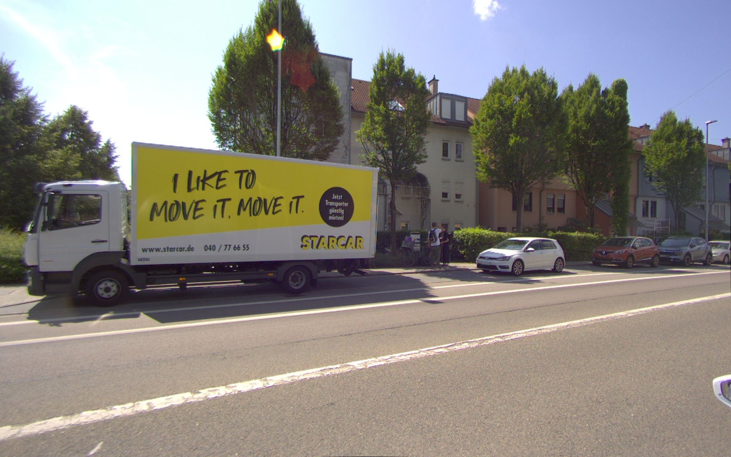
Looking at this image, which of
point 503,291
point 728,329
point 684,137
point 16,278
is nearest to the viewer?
point 728,329

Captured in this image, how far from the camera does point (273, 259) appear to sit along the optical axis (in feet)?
33.7

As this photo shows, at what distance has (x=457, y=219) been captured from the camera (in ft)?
87.9

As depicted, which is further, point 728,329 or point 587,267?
point 587,267

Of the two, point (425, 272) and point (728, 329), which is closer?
point (728, 329)

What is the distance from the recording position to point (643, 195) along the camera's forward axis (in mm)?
34748

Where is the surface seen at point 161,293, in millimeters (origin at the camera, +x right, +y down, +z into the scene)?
(-5087, 1462, 9219)

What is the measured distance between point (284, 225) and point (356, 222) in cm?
214

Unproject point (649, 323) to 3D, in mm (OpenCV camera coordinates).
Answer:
(4587, 1450, 6120)

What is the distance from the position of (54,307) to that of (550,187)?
31491 mm

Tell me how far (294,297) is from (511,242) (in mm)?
11367

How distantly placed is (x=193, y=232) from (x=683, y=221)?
41.3m

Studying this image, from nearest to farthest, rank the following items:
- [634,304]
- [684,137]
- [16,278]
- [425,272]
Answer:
1. [634,304]
2. [16,278]
3. [425,272]
4. [684,137]

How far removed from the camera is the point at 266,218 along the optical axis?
9.42 meters

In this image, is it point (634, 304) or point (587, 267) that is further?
point (587, 267)

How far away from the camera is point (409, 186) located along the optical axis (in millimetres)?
25360

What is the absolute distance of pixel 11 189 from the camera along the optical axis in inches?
766

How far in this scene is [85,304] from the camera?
7.88 meters

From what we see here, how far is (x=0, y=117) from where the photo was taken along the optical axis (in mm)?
19318

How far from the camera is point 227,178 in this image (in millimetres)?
8851

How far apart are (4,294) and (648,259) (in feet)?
85.9

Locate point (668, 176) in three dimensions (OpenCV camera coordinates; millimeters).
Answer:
(23588, -4112, 29445)

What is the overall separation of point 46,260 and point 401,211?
60.6 ft
